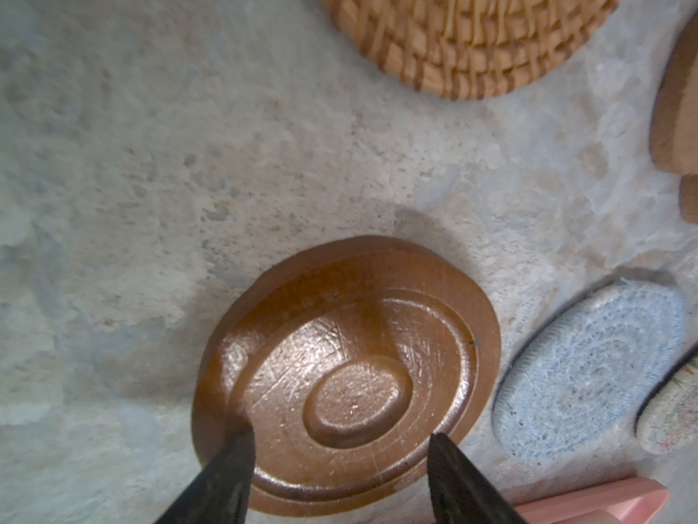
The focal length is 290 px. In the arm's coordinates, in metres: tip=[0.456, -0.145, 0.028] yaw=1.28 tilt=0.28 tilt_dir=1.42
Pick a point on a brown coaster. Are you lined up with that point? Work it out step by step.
Brown coaster: pixel (352, 355)
Going straight down, the gripper lands at: (332, 423)
Error right in the picture ≈ 0.007 m
Error up in the picture ≈ 0.026 m
Picture right, in the arm's axes = (cos(yaw), sin(yaw)) = (cos(1.28), sin(1.28)) = (0.287, 0.958)
Picture up, in the arm's axes = (-sin(yaw), cos(yaw)) = (-0.958, 0.287)
Move = error right · picture right + error up · picture up = 0.007 · (0.287, 0.958) + 0.026 · (-0.958, 0.287) = (-0.023, 0.014) m
Goal = tip + move = (0.456, -0.145) + (-0.023, 0.014) = (0.433, -0.131) m
Distance to move = √((-0.023)² + 0.014²) = 0.027 m
Lined up (within 0.02 m)? 0.027 ≥ 0.02, so no
